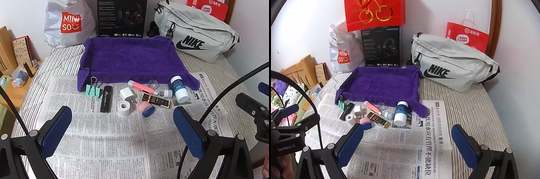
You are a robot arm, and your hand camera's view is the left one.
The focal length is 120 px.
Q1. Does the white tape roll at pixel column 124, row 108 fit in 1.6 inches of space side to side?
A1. yes

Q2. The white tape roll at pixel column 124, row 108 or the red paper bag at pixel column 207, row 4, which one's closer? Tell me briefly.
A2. The white tape roll is closer.

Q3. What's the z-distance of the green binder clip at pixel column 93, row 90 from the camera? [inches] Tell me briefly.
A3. 12.4 inches or so.

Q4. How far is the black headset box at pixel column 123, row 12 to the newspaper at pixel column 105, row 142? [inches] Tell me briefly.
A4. I'd say 18.5 inches.

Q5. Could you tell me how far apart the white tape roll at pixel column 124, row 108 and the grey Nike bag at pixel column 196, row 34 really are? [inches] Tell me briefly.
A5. 15.9 inches or so.

